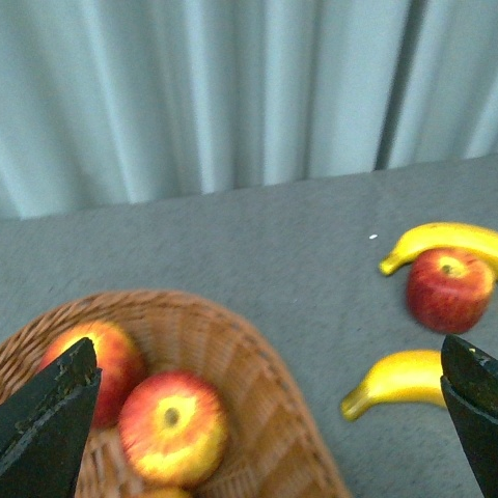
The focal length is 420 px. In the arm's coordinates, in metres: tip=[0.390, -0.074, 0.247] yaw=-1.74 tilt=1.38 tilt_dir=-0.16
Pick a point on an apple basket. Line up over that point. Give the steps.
Apple basket: pixel (277, 453)
Spot straight below the gripper: below the picture
Error right in the picture ≈ 0.019 m
Error up in the picture ≈ 0.055 m
Picture right, in the arm's axes = (cos(yaw), sin(yaw)) = (cos(-1.74), sin(-1.74)) = (-0.168, -0.986)
Picture up, in the arm's axes = (-sin(yaw), cos(yaw)) = (0.986, -0.168)
Move = error right × picture right + error up × picture up = 0.019 × (-0.168, -0.986) + 0.055 × (0.986, -0.168) = (0.051, -0.028) m
Goal = tip + move = (0.390, -0.074) + (0.051, -0.028) = (0.441, -0.102) m
Distance to move = √(0.051² + (-0.028)²) = 0.058 m
Lined up before the move (within 0.02 m)? 0.058 ≥ 0.02, so no
